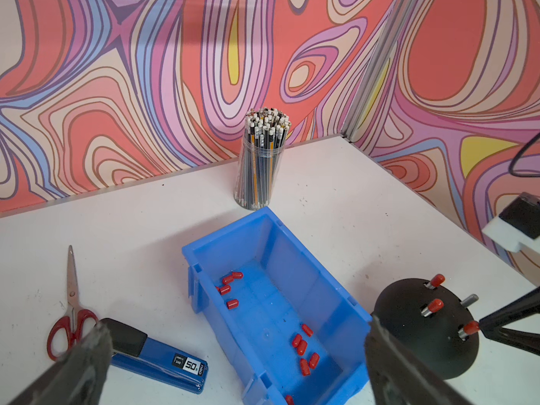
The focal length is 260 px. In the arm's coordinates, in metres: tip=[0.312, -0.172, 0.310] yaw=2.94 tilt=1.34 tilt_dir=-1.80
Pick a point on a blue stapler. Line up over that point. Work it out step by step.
Blue stapler: at (158, 360)
Where the gripper would land: below the image
Offset right in the image ≈ -0.057 m
Offset up in the image ≈ 0.076 m
Image right, in the arm's axes = (cos(yaw), sin(yaw)) = (cos(2.94), sin(2.94)) = (-0.980, 0.200)
Image up, in the arm's axes = (-sin(yaw), cos(yaw)) = (-0.200, -0.980)
Move = offset right × image right + offset up × image up = -0.057 × (-0.980, 0.200) + 0.076 × (-0.200, -0.980) = (0.041, -0.086) m
Target = tip + move = (0.312, -0.172) + (0.041, -0.086) = (0.353, -0.258) m
Distance to move = √(0.041² + (-0.086)²) = 0.095 m
Lined up before the move (within 0.02 m)? 0.095 ≥ 0.02, so no
